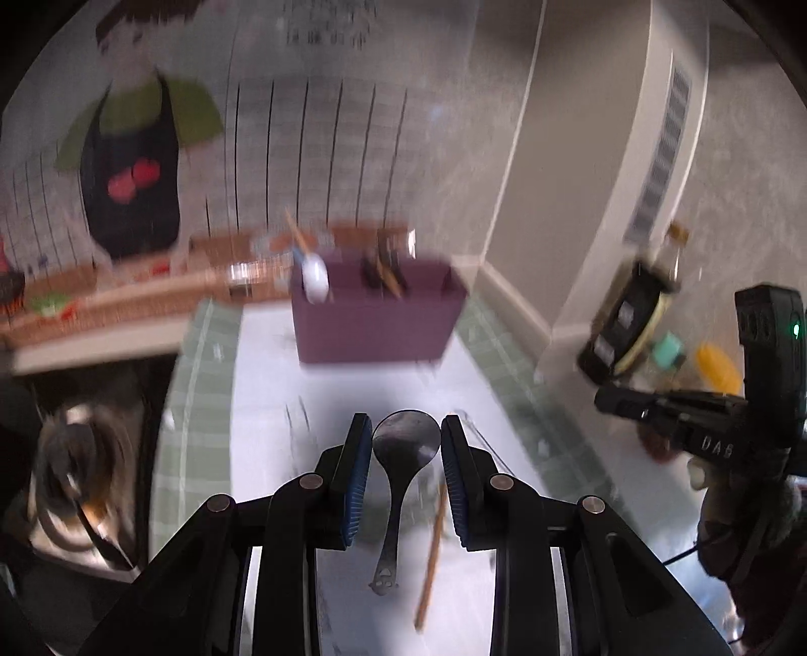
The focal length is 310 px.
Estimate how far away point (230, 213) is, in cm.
32.5
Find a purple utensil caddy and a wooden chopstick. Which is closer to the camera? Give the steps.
Purple utensil caddy: pixel (362, 324), depth ≈ 31.8 cm
Wooden chopstick: pixel (424, 606), depth ≈ 17.8 cm
Comparison: 17.8 < 31.8
Closer to the camera: wooden chopstick
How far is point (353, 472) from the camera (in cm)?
8.5
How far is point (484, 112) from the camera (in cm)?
33.7
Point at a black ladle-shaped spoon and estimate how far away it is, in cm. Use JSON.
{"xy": [407, 438], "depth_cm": 12.6}
